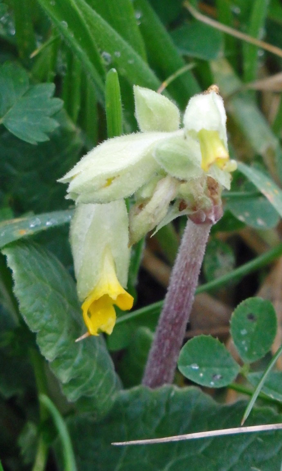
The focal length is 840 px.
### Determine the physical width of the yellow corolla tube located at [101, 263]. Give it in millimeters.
8 mm.

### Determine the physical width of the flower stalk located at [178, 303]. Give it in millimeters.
5 mm.

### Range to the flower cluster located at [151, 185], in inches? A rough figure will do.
5 in.

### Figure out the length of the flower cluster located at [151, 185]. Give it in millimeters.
36 mm.

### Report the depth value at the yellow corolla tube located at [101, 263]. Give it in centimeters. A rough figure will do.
13 cm.

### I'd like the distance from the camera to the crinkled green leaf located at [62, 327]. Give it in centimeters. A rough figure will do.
13 cm.

